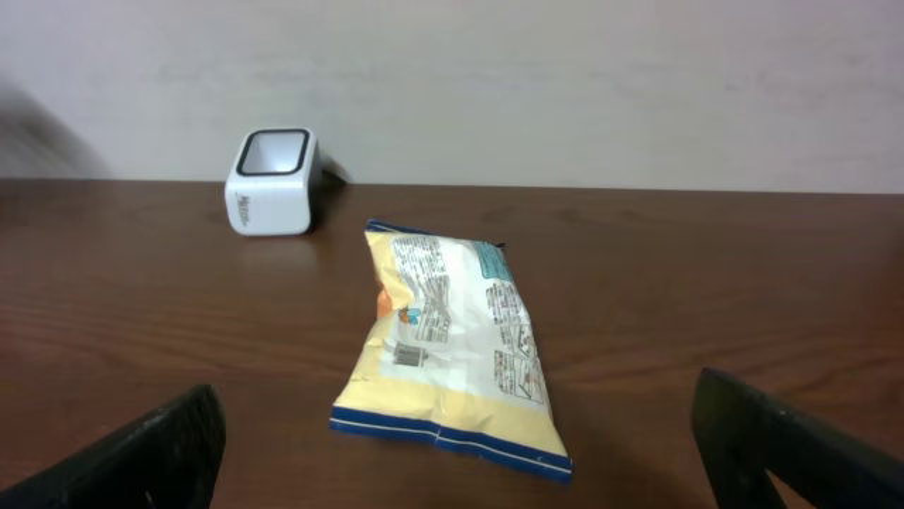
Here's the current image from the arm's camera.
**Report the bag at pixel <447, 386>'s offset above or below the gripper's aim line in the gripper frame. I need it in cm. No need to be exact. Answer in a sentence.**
The up/down move of the end effector in its own frame that lines it up with the bag at pixel <447, 386> is 10cm down.

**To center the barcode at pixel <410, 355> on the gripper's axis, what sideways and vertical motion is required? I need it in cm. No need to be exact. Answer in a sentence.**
The sideways and vertical offset from the gripper's axis to the barcode at pixel <410, 355> is 2cm to the left and 9cm down.

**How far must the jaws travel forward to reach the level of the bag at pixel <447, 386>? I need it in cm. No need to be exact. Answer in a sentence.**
Counting only the direction the gripper points, the bag is ahead of the jaw tips by 12cm.

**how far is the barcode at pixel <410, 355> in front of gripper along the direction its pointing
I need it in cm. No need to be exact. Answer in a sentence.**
The forward offset of the barcode at pixel <410, 355> from the gripper's fingertips along the gripper's axis is 15cm.

